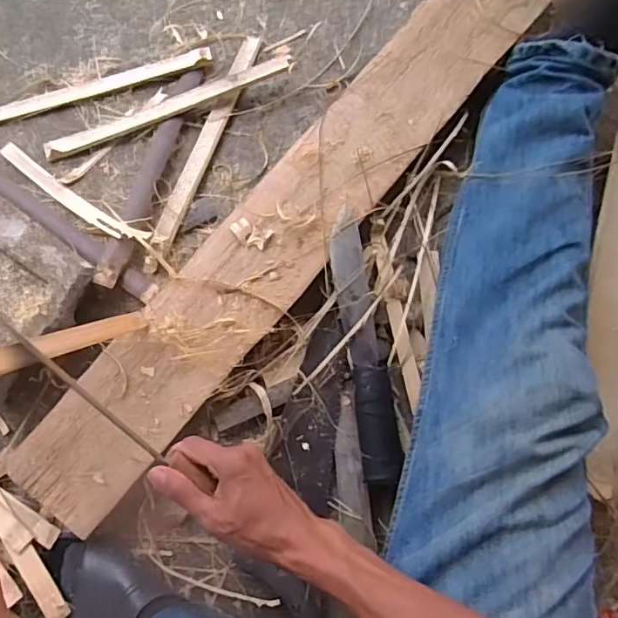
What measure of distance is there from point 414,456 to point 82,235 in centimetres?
47.4

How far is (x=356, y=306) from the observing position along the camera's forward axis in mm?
629

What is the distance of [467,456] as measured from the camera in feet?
1.604

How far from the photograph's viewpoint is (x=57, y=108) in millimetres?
711

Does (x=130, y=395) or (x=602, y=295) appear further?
(x=602, y=295)

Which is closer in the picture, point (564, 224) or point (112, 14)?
point (564, 224)

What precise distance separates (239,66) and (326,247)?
30.4 cm

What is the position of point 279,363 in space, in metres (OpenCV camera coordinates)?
(-0.038, 0.065, 0.638)

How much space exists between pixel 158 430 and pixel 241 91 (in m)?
0.477

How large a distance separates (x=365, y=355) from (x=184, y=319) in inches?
8.29

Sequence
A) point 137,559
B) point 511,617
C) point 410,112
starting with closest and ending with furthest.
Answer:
point 511,617, point 137,559, point 410,112

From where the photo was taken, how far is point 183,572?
1.928ft

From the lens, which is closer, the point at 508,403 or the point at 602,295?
the point at 508,403

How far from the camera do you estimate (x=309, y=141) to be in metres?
0.674

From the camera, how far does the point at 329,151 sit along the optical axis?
67.3 centimetres

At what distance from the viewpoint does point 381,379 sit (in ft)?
2.027

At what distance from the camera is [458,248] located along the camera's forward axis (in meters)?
0.634

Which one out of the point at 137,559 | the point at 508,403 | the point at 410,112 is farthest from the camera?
the point at 410,112

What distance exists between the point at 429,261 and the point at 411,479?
0.277 metres

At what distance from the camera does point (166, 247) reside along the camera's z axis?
25.98 inches

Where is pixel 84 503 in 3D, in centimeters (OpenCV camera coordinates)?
(-24.6, 21.3, 54.7)

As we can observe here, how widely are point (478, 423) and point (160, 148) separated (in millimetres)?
511

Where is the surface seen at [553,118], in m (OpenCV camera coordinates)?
(0.269, -0.213, 0.666)
